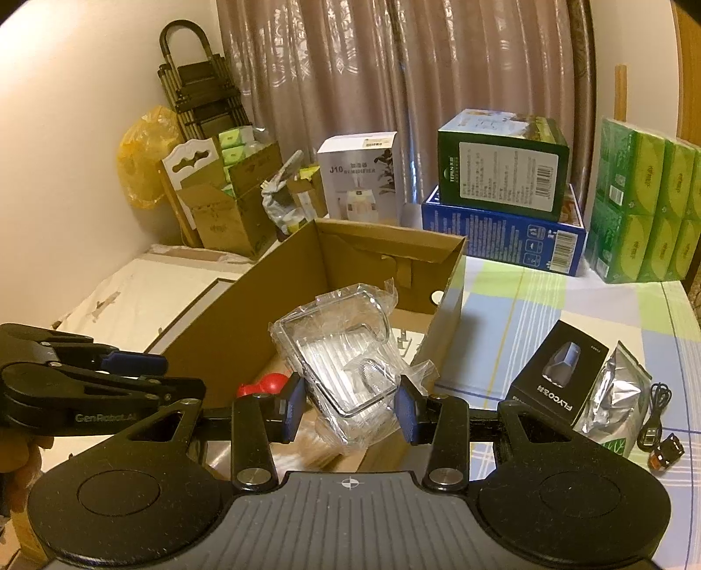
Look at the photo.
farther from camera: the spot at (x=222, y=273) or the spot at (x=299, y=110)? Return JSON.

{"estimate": "spot at (x=299, y=110)"}

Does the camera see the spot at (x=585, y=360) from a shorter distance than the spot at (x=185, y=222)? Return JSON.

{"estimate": true}

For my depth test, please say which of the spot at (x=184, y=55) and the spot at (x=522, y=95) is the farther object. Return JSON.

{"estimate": "spot at (x=184, y=55)"}

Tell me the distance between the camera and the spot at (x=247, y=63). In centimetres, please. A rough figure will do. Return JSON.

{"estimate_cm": 146}

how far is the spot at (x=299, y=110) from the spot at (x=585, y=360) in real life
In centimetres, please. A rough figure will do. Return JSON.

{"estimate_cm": 173}

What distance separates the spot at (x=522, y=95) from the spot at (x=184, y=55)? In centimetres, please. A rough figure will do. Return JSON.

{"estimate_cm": 176}

